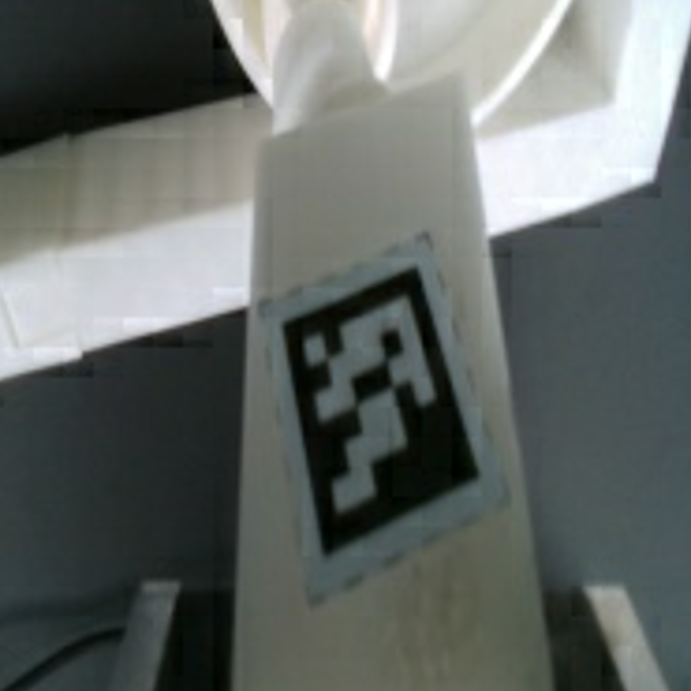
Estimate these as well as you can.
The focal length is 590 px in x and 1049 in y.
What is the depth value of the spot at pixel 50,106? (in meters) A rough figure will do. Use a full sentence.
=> The spot at pixel 50,106 appears at a camera distance of 0.16 m.
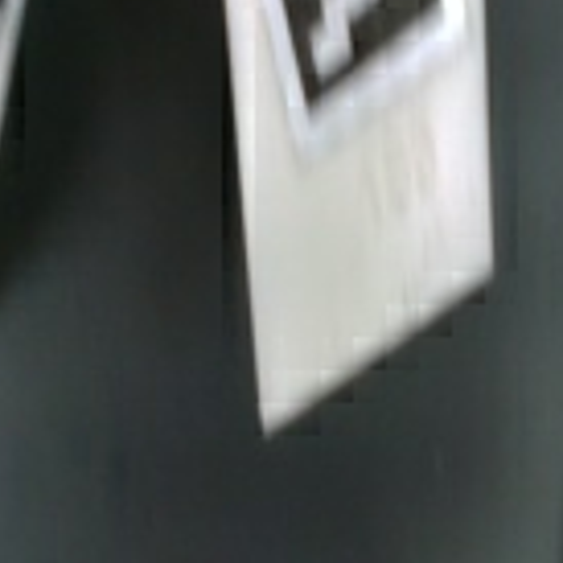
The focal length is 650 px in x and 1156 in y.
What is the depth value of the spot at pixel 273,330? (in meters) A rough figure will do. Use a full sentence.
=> The spot at pixel 273,330 appears at a camera distance of 0.09 m.
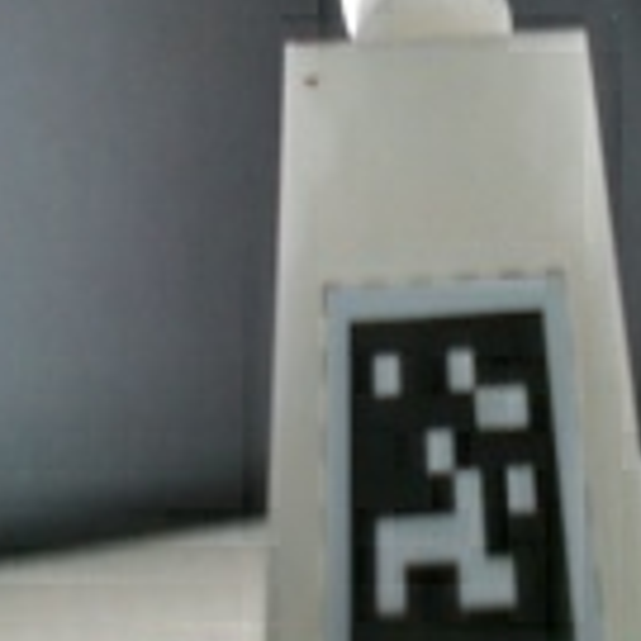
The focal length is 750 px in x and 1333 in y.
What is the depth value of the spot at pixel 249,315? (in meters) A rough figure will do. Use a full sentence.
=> The spot at pixel 249,315 appears at a camera distance of 0.19 m.
